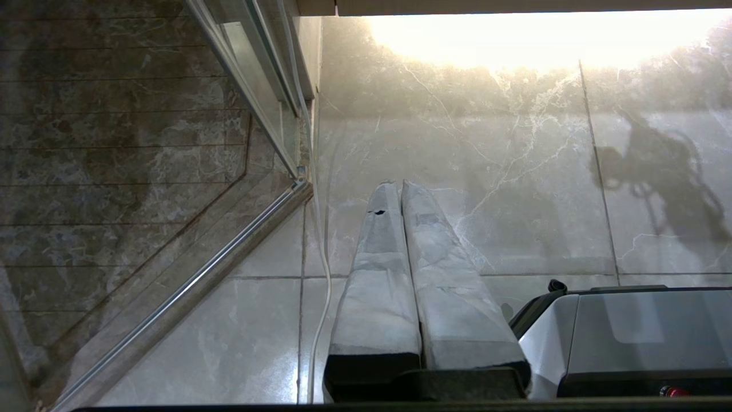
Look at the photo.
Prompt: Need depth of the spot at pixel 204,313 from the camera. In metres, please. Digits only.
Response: 0.644

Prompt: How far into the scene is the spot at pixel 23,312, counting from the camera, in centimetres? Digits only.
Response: 64.2

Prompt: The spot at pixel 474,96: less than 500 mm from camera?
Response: No.

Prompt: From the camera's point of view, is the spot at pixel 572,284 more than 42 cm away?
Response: Yes.

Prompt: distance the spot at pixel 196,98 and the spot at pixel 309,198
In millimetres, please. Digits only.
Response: 312

